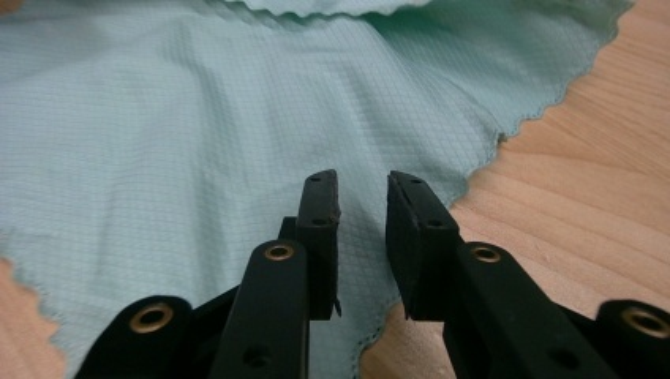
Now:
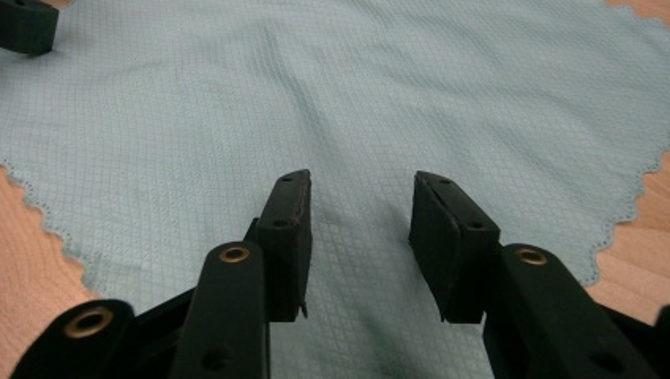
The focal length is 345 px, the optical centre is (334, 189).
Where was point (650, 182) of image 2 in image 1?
[547, 117]
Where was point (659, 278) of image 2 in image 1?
[544, 192]
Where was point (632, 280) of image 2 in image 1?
[521, 194]
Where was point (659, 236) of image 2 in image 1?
[549, 159]
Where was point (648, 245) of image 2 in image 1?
[539, 167]
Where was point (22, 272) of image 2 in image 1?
out of view
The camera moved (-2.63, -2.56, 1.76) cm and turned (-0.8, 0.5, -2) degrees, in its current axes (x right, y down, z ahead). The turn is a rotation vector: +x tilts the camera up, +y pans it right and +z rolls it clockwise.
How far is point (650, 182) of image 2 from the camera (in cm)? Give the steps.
Match in image 1: (547, 117)
Lens distortion: small
With the camera's turn undone = (547, 117) rotated by (0.8, -0.5, 2) degrees = (546, 120)
Shift in x = 546 - 650 = -104 px
Pixels from centre = 546 - 334 = 212 px
Depth = (focal length · move right - pixels from centre · move ahead) / shift = (345 · (-2.63) - 212 · 1.76) / (-104) = (-907.35 - 373.12) / (-104) = -1280.47 / (-104) = 12.3 cm
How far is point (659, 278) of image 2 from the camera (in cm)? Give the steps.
Match in image 1: (544, 192)
Lens distortion: small
With the camera's turn undone = (544, 192) rotated by (0.8, -0.5, 2) degrees = (540, 194)
Shift in x = 540 - 659 = -119 px
Pixels from centre = 540 - 334 = 206 px
Depth = (focal length · move right - pixels from centre · move ahead) / shift = (345 · (-2.63) - 206 · 1.76) / (-119) = (-907.35 - 362.56) / (-119) = -1269.91 / (-119) = 10.7 cm
